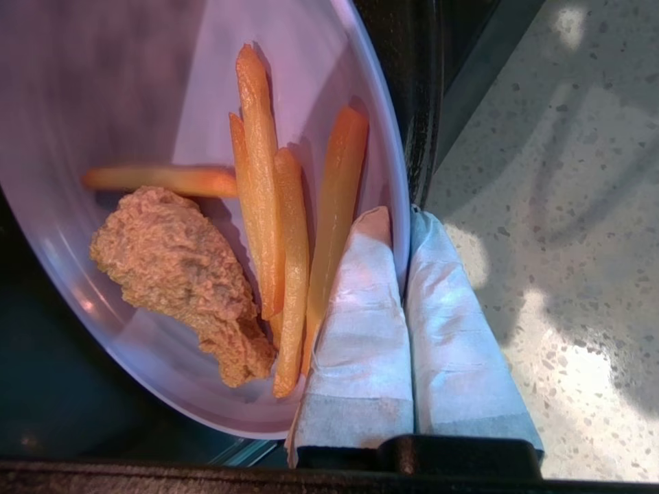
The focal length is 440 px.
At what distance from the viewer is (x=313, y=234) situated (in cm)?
16.1

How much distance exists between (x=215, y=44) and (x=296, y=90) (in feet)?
0.14

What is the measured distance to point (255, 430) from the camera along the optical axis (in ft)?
0.60

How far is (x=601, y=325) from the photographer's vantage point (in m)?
0.16

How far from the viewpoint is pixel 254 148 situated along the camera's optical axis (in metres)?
0.16

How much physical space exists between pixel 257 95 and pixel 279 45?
0.02m

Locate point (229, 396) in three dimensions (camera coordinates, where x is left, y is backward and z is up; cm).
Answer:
(4.5, -20.1, -6.8)

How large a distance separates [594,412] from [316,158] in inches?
5.85

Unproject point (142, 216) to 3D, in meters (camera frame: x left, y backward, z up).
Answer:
(0.078, -0.187, 0.013)

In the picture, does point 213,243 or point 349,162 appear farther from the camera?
point 213,243

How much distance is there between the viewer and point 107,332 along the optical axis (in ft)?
0.73

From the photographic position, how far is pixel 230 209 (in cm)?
19.1

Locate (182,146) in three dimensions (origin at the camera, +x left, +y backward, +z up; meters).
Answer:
(0.067, -0.204, 0.046)

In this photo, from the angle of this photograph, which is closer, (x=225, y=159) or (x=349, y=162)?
(x=349, y=162)

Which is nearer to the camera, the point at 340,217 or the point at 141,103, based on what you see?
the point at 340,217

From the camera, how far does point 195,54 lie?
178 millimetres

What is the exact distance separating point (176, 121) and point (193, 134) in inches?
0.42

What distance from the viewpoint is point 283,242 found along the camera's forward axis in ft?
0.54

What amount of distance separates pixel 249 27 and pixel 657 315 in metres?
0.17

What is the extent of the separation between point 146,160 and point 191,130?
0.03 m

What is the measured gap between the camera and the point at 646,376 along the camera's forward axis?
15.4cm
